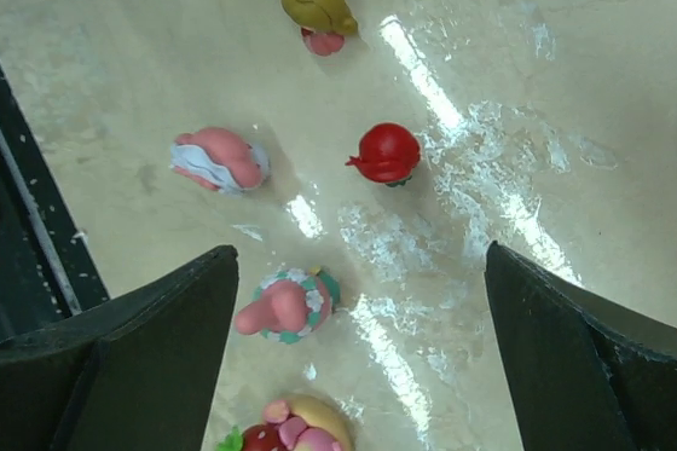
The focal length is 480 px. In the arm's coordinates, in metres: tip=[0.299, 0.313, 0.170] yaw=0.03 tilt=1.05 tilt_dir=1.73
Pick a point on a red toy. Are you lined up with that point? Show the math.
Red toy: pixel (391, 152)
Going straight down, the gripper lands at: (416, 263)
Offset right in the image ≈ -0.006 m
Offset up in the image ≈ 0.057 m
Image right, in the arm's axes = (cos(yaw), sin(yaw)) = (cos(0.03), sin(0.03)) = (1.000, 0.030)
Image up, in the arm's axes = (-sin(yaw), cos(yaw)) = (-0.030, 1.000)
Move = offset right × image right + offset up × image up = -0.006 × (1.000, 0.030) + 0.057 × (-0.030, 1.000) = (-0.008, 0.057) m
Target = tip + move = (0.299, 0.313) + (-0.008, 0.057) = (0.291, 0.370) m
Length of the move = √((-0.008)² + 0.057²) = 0.058 m
Lined up (within 0.02 m)? 0.058 ≥ 0.02, so no
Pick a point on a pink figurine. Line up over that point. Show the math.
Pink figurine: pixel (226, 165)
Going straight down, the gripper lands at: (416, 263)
Offset right in the image ≈ -0.102 m
Offset up in the image ≈ 0.055 m
Image right, in the arm's axes = (cos(yaw), sin(yaw)) = (cos(0.03), sin(0.03)) = (1.000, 0.030)
Image up, in the arm's axes = (-sin(yaw), cos(yaw)) = (-0.030, 1.000)
Move = offset right × image right + offset up × image up = -0.102 × (1.000, 0.030) + 0.055 × (-0.030, 1.000) = (-0.104, 0.052) m
Target = tip + move = (0.299, 0.313) + (-0.104, 0.052) = (0.195, 0.365) m
Length of the move = √((-0.104)² + 0.052²) = 0.116 m
Lined up to begin with (within 0.02 m)? 0.116 ≥ 0.02, so no
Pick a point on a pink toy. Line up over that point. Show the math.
Pink toy: pixel (294, 301)
Going straight down, the gripper lands at: (416, 263)
Offset right in the image ≈ -0.058 m
Offset up in the image ≈ -0.021 m
Image right, in the arm's axes = (cos(yaw), sin(yaw)) = (cos(0.03), sin(0.03)) = (1.000, 0.030)
Image up, in the arm's axes = (-sin(yaw), cos(yaw)) = (-0.030, 1.000)
Move = offset right × image right + offset up × image up = -0.058 × (1.000, 0.030) + (-0.021) × (-0.030, 1.000) = (-0.057, -0.023) m
Target = tip + move = (0.299, 0.313) + (-0.057, -0.023) = (0.242, 0.290) m
Length of the move = √((-0.057)² + (-0.023)²) = 0.061 m
Lined up to begin with (within 0.02 m)? 0.061 ≥ 0.02, so no
